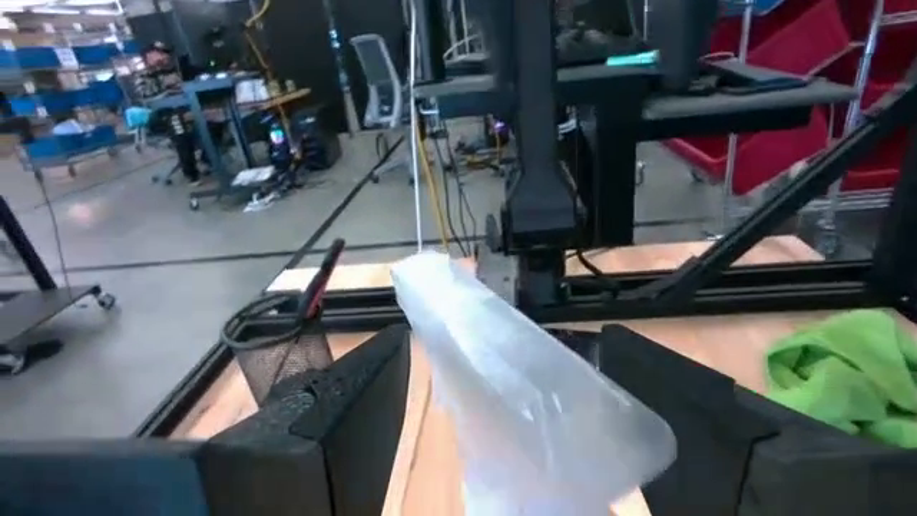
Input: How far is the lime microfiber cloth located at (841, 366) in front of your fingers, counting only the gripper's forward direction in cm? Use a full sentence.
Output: Looking down the gripper's axis, the fingertips are behind the lime microfiber cloth located at (841, 366) by 19 centimetres.
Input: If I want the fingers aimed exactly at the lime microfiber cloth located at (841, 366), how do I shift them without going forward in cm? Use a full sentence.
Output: In the wrist camera view, aligning the jaws with the lime microfiber cloth located at (841, 366) takes a move of 26 centimetres to the right and 12 centimetres down.
